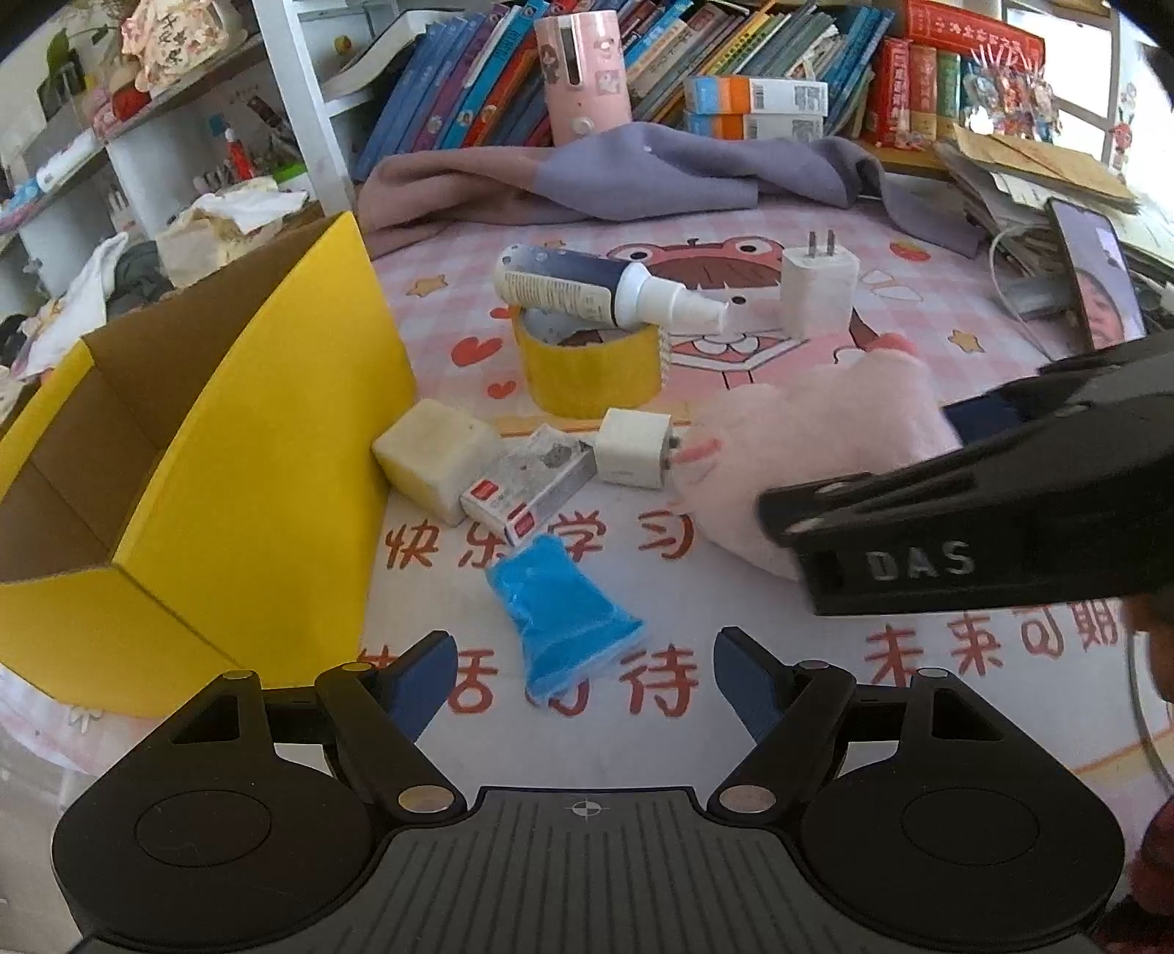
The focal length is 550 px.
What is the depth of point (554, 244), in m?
0.427
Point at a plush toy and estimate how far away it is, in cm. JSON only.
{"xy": [870, 415], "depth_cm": 14.9}
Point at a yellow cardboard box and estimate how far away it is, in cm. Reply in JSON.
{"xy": [193, 492], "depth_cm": 12.1}
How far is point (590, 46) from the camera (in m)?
0.379
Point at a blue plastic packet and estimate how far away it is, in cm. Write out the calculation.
Position in the image: (572, 630)
Endpoints: (518, 552), (593, 669)
Span in pixels = sqrt((593 - 518)**2 + (669 - 552)**2) = 139 px
Actual span ~ 4.9 cm
Depth = focal length * actual span / span in pixels = 550 * 4.9 / 139 = 19.4 cm
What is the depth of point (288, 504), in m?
0.170
